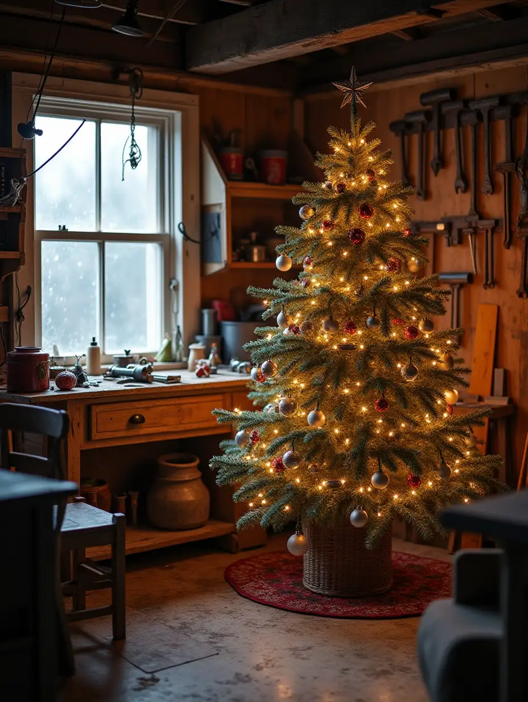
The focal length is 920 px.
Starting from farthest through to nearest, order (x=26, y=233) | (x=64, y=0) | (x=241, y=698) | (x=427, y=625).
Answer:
(x=26, y=233)
(x=64, y=0)
(x=241, y=698)
(x=427, y=625)

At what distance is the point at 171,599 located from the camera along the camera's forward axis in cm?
410

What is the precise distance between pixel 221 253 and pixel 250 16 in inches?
48.9

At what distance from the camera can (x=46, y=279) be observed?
4.77m

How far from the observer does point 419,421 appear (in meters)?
3.97

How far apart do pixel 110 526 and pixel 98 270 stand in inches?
71.6

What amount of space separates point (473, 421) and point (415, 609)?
839 mm

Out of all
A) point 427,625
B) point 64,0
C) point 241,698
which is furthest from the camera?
point 64,0

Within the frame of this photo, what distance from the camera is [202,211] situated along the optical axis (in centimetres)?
525

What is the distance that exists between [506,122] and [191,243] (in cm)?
181

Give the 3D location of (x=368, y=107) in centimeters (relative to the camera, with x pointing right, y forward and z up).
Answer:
(61, 533, 140)

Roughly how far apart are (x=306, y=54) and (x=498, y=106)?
1.40m

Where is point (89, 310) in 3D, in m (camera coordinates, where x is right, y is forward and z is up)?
(-0.93, 4.94, 0.22)

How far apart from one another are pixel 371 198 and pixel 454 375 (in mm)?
847

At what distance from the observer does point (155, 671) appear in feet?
10.8

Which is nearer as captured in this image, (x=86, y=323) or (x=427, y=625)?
(x=427, y=625)

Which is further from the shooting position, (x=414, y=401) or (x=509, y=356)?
(x=509, y=356)

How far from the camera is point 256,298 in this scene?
5566 mm

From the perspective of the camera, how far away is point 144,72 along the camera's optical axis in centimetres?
493

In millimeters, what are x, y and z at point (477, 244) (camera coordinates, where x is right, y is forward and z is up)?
(1106, 4801, 554)

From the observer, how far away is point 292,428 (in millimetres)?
4082

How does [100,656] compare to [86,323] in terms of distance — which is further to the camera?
[86,323]

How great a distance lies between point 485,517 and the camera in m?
2.15
